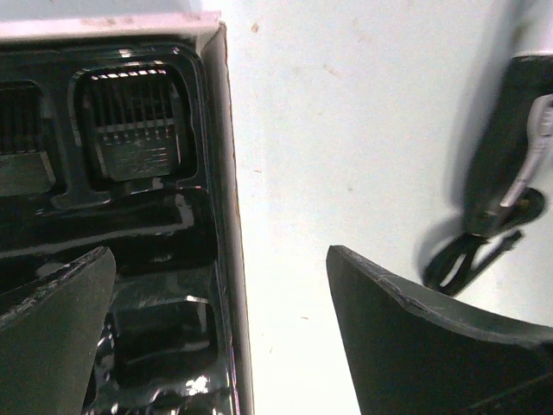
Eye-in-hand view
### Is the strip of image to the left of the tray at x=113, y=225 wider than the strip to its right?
no

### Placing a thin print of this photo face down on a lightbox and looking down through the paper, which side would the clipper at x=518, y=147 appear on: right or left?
left

